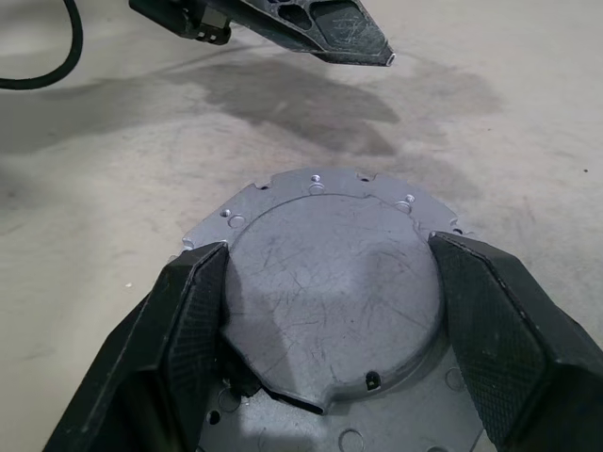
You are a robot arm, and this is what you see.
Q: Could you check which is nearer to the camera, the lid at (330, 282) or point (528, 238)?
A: lid at (330, 282)
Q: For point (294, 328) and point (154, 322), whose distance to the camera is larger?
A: point (294, 328)
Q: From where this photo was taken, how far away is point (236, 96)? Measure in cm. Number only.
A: 20.5
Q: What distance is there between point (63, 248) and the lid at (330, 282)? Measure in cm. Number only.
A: 10.7
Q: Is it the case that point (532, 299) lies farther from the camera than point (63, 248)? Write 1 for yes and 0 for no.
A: 0
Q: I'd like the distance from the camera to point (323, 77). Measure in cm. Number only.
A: 21.8
